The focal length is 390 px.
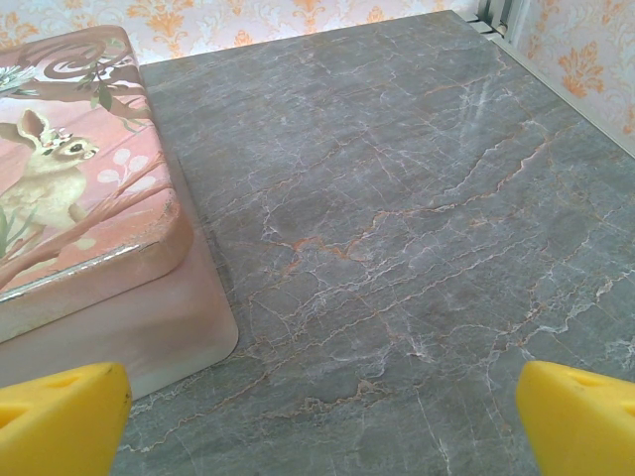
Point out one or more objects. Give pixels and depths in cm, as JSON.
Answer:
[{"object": "pink box", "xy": [69, 169], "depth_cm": 13.0}]

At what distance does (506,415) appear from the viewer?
0.15 metres

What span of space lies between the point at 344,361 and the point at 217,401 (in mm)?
56

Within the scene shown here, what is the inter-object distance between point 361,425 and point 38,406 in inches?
4.46

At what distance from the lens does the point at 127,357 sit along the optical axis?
5.53 inches

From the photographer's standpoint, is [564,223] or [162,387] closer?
[162,387]

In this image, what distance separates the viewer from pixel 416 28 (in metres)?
0.37

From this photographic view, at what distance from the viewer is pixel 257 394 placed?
162 mm

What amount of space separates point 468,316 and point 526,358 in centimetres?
2.8

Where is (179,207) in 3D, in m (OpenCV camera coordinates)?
(-0.043, -0.008, 0.116)

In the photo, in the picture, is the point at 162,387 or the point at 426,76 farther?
the point at 426,76

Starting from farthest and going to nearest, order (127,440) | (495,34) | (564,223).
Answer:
(495,34) → (564,223) → (127,440)

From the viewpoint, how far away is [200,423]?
15.6cm

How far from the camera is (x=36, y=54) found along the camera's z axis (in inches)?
7.66

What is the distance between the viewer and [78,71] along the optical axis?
0.18m

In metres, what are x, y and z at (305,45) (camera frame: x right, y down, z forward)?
(-0.016, -0.181, 0.369)

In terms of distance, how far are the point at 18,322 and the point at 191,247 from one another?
4.9 centimetres

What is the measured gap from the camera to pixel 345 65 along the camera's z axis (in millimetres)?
336
